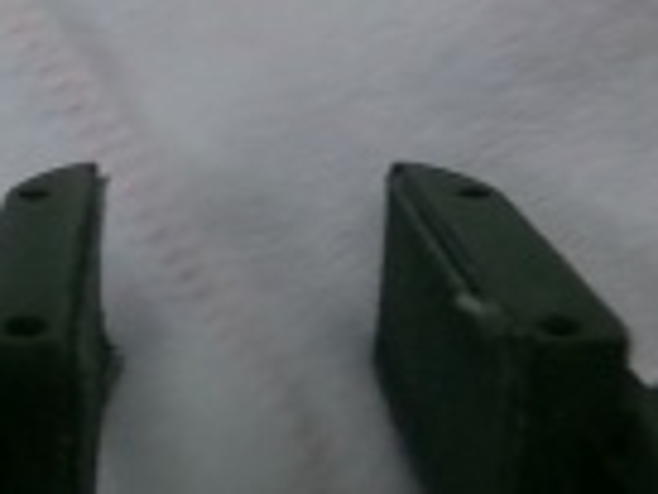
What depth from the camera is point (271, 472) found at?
9.9 cm

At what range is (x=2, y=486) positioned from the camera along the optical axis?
0.07 meters

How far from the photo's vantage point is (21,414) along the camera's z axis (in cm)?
7.1

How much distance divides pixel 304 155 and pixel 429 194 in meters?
0.02

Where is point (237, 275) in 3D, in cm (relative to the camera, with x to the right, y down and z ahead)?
(-0.9, 0.3, 10.5)

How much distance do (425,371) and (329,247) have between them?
21 millimetres

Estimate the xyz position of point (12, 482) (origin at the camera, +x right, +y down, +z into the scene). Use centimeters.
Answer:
(-2.2, 1.7, 7.2)

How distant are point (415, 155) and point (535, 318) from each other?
0.04 m

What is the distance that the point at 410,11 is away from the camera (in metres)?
0.12

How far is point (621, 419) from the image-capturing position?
7.3 centimetres

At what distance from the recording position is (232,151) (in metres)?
0.11

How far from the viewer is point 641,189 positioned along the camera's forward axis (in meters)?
0.10

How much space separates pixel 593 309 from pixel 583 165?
3.1 cm

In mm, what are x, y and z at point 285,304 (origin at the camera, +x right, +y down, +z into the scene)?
(-5, 6, 103)

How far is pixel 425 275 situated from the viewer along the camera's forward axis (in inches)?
3.39

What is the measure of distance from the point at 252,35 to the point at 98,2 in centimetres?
2.3

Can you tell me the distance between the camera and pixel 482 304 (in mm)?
77
